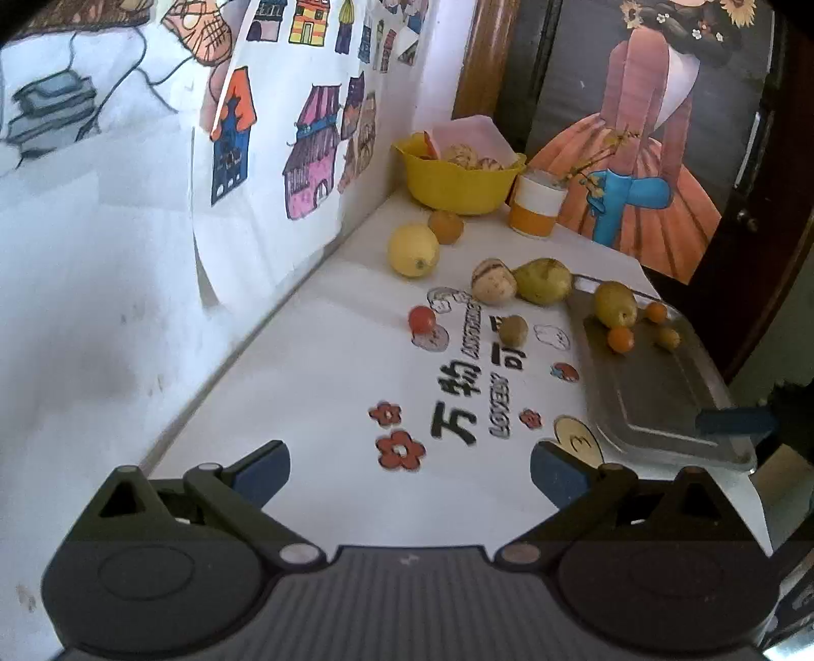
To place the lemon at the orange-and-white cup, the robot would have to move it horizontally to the right in the image.
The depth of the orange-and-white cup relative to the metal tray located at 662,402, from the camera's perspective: farther.
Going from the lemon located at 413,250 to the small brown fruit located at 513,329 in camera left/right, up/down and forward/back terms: 8.6 cm to the right, 8.0 cm down and 4.0 cm back.
